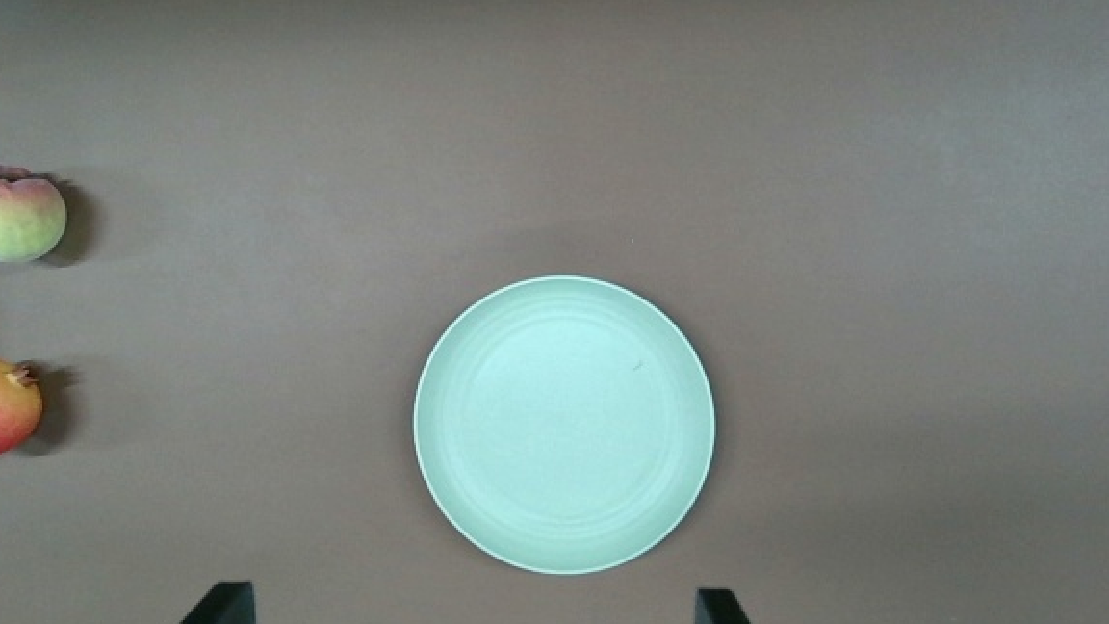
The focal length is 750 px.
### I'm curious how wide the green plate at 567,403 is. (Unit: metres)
0.225m.

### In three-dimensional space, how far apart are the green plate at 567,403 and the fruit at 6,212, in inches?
17.4in.

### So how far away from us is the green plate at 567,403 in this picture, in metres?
0.578m.

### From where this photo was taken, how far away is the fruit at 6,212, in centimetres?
54.8cm.

